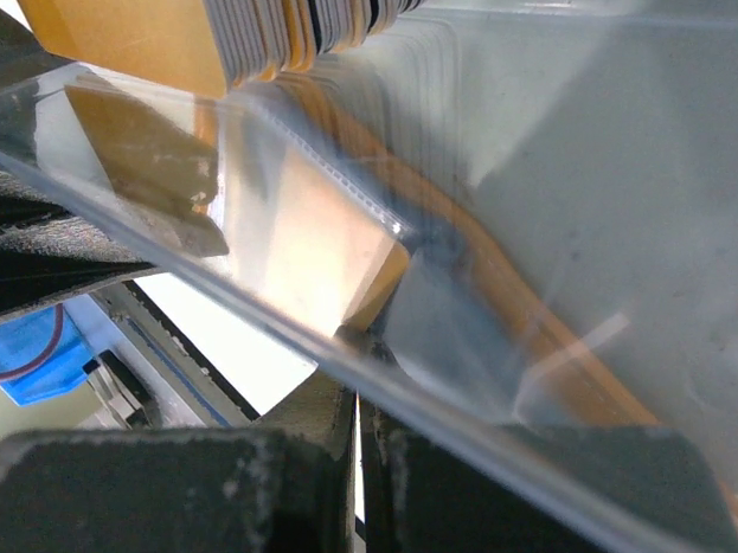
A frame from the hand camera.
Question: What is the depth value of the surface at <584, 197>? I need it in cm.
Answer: Approximately 8.1 centimeters.

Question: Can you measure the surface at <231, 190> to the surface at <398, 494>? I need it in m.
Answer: Approximately 0.111 meters.

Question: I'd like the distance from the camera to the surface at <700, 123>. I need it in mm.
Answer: Approximately 65 millimeters.

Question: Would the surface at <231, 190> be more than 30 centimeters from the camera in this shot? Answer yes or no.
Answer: No.

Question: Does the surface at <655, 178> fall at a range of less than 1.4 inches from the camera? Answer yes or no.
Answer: No.

